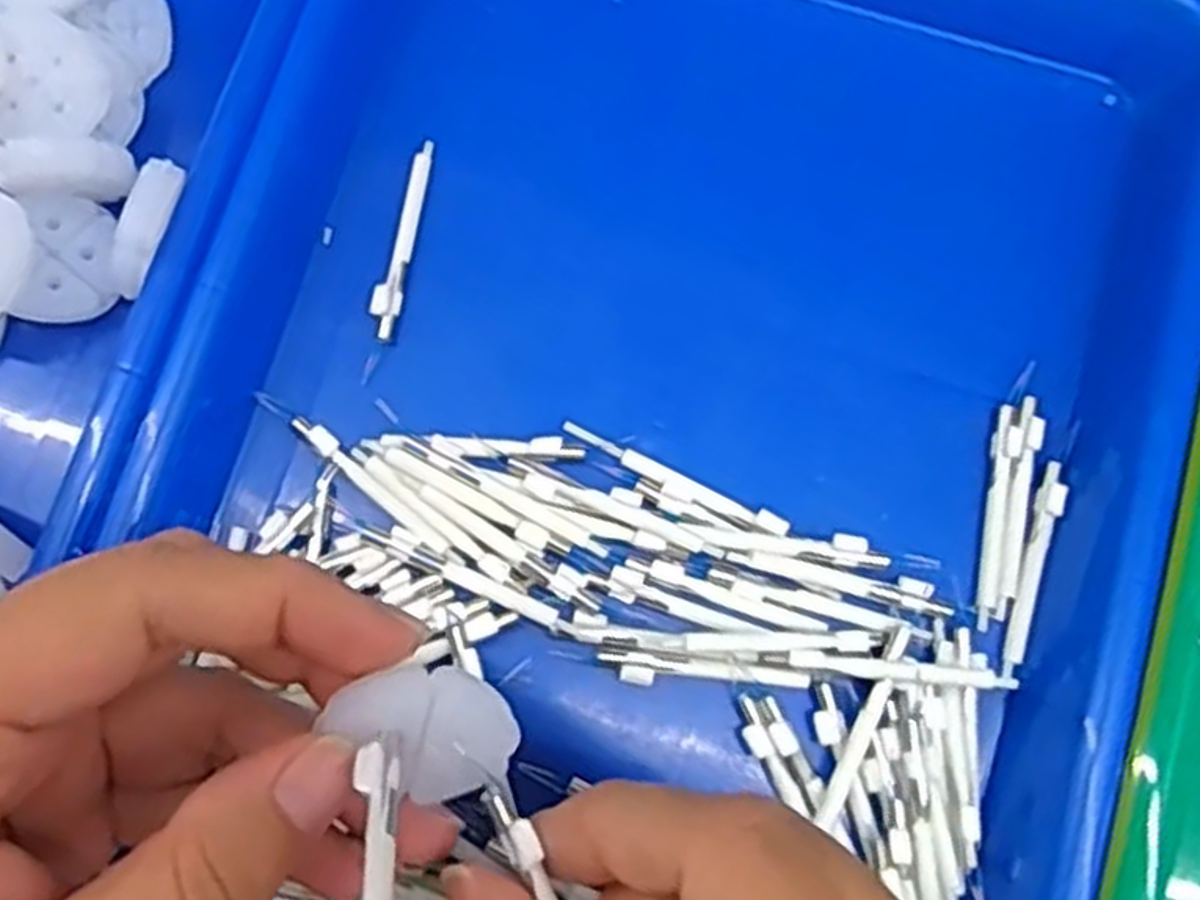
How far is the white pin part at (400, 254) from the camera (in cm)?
30.5
